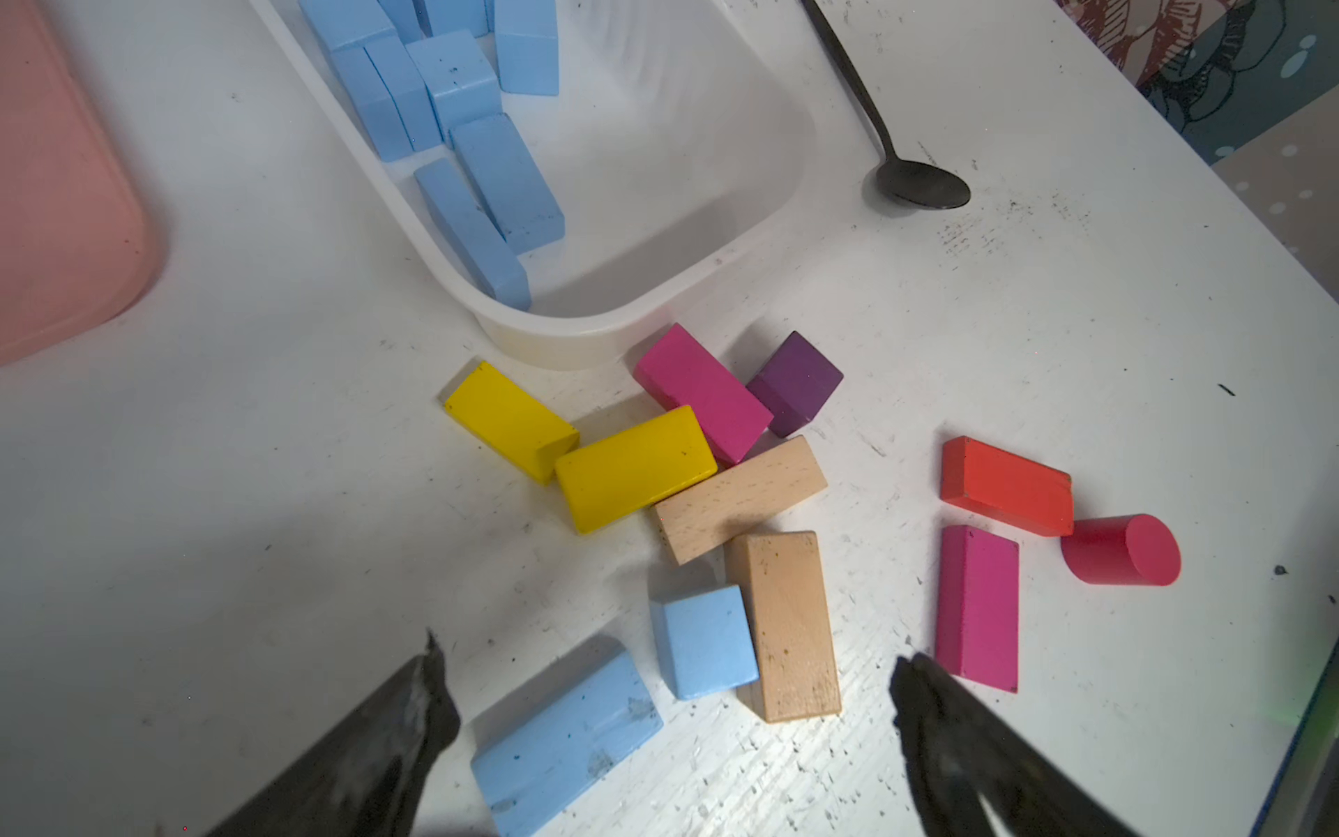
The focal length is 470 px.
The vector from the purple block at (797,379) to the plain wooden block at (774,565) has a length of seven centimetres.
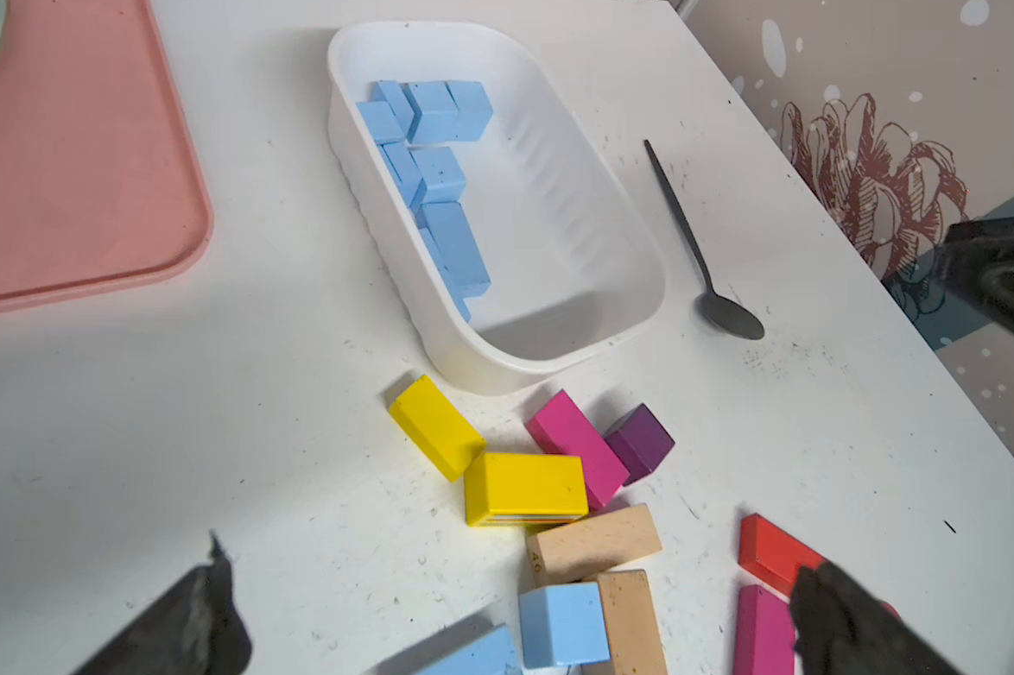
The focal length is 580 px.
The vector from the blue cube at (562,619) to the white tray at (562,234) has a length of twenty-four centimetres.
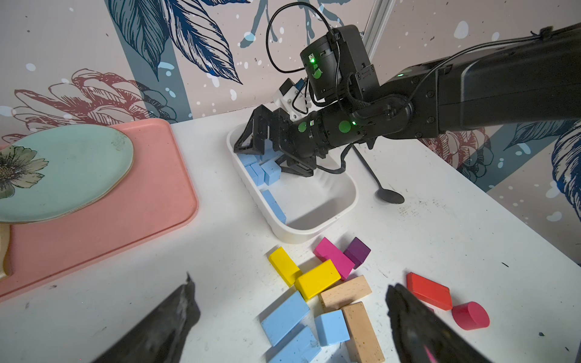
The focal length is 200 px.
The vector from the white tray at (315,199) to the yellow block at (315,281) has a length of fifteen centimetres.
